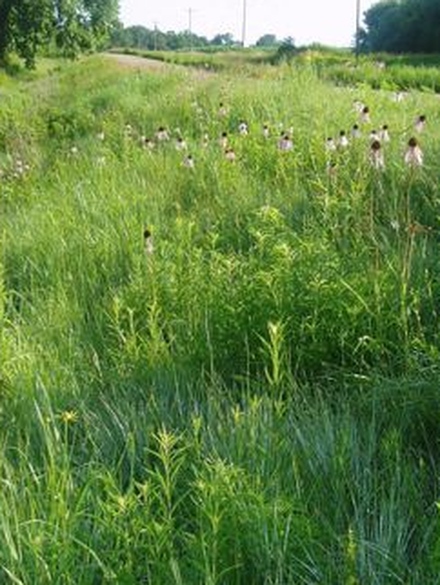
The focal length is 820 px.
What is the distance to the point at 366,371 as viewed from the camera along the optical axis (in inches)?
121

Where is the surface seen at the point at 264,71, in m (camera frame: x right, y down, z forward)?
(0.73, -3.58, 13.44)

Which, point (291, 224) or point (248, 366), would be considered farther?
point (291, 224)

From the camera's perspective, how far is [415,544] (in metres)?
2.03

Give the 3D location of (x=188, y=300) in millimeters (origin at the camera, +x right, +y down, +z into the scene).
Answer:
(-141, 38, 3710)

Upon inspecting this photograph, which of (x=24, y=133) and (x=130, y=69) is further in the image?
(x=130, y=69)

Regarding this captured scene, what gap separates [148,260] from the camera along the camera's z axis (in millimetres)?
4029

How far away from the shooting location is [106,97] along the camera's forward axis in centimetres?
1493

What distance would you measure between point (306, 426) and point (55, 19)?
43546mm

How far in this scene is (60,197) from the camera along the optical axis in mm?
6498

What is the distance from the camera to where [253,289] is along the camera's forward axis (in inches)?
135

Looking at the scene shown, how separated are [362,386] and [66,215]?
3.19 meters

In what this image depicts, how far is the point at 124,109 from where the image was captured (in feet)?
40.2

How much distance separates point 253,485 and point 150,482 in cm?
27

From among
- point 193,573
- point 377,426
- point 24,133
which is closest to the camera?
point 193,573

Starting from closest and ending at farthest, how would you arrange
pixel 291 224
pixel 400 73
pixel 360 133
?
1. pixel 291 224
2. pixel 360 133
3. pixel 400 73

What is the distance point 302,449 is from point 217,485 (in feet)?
1.62

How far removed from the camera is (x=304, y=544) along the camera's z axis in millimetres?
1945

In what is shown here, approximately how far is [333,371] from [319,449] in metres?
0.80

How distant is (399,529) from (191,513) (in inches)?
21.7

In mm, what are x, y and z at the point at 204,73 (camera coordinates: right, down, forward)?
(-266, -3914, 14863)

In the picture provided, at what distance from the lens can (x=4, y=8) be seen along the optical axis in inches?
1681

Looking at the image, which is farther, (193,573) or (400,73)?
(400,73)
